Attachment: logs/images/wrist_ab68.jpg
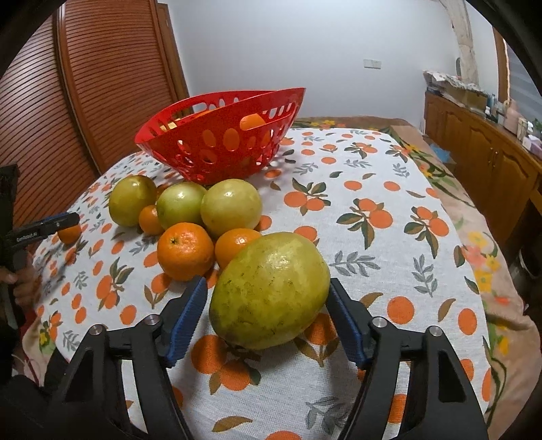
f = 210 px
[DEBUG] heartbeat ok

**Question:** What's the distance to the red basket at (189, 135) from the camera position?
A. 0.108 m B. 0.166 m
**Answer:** B. 0.166 m

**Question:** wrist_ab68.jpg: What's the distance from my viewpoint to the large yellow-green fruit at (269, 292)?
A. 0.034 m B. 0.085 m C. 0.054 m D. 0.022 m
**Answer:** B. 0.085 m

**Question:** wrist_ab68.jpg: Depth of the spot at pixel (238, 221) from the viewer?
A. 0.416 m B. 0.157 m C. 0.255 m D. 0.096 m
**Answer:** B. 0.157 m

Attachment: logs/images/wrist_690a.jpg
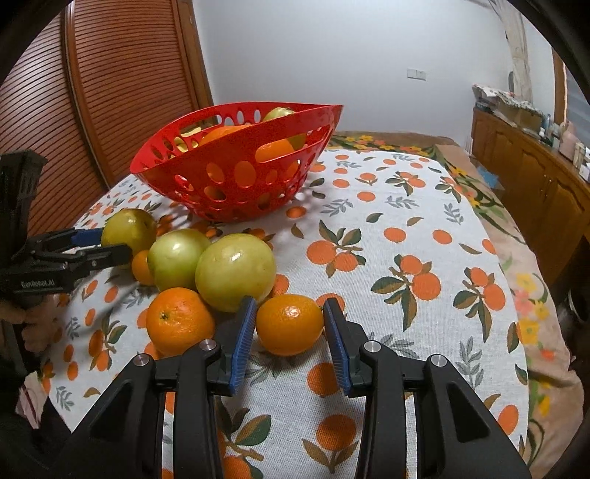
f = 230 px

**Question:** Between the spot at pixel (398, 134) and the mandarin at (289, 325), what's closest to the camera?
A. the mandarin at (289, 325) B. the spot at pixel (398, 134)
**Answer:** A. the mandarin at (289, 325)

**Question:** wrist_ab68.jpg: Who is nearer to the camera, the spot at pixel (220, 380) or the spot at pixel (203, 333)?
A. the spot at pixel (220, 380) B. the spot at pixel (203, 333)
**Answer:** A. the spot at pixel (220, 380)

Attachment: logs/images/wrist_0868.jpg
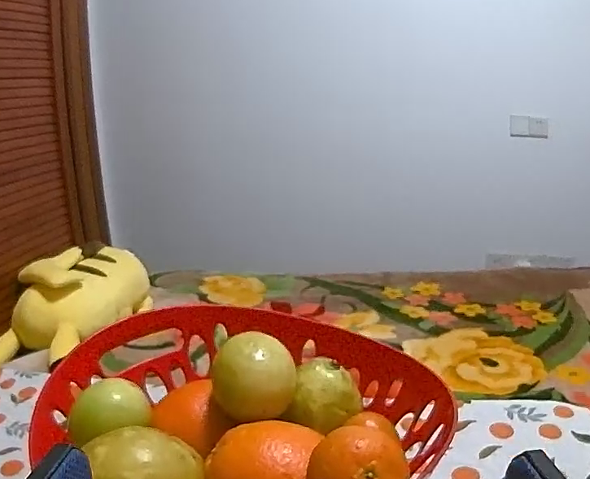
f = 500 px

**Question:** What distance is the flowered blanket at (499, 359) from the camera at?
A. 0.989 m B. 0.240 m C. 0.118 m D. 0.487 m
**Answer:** A. 0.989 m

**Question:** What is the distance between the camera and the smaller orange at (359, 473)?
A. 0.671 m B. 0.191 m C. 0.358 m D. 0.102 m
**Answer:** B. 0.191 m

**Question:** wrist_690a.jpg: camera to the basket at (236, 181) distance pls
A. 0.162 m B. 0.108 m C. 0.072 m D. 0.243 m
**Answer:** A. 0.162 m

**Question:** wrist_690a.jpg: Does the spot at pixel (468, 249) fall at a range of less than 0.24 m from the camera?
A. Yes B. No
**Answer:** A. Yes

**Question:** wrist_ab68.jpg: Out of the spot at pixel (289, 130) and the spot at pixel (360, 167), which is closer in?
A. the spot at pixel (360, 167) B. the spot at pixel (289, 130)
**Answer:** A. the spot at pixel (360, 167)

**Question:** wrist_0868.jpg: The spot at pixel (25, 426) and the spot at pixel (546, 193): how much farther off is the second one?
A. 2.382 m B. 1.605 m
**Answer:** B. 1.605 m

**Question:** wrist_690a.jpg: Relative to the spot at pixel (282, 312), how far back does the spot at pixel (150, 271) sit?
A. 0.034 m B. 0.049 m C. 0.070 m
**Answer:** A. 0.034 m

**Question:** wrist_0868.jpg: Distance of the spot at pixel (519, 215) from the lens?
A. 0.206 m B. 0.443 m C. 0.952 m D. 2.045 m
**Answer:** D. 2.045 m

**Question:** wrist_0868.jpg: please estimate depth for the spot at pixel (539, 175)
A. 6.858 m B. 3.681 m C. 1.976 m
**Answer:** C. 1.976 m

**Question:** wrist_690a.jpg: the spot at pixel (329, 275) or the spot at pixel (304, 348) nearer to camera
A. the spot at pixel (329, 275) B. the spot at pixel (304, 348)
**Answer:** B. the spot at pixel (304, 348)

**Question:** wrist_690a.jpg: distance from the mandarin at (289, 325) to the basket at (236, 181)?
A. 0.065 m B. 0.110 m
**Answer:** B. 0.110 m

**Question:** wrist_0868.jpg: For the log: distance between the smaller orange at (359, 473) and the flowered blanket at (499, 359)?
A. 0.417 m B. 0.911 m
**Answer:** B. 0.911 m

